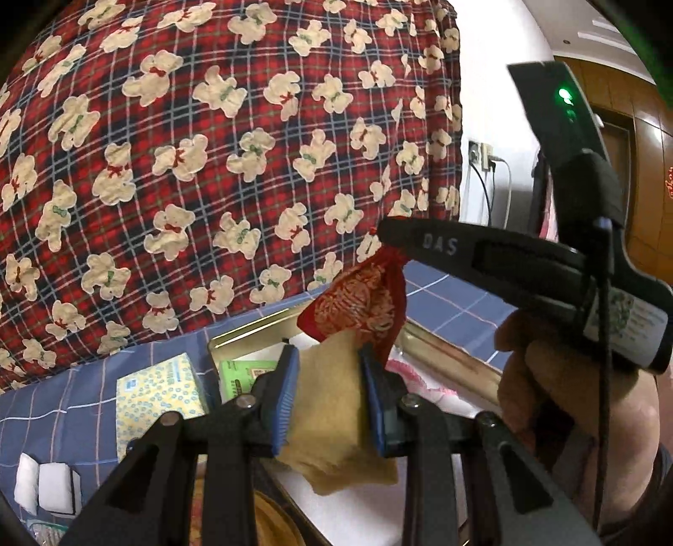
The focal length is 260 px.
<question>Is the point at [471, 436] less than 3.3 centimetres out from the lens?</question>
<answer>Nope.</answer>
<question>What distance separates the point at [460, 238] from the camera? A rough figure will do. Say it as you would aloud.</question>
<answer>Seven centimetres.</answer>
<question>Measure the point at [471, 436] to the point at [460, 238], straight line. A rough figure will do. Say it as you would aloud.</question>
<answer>Six centimetres.</answer>
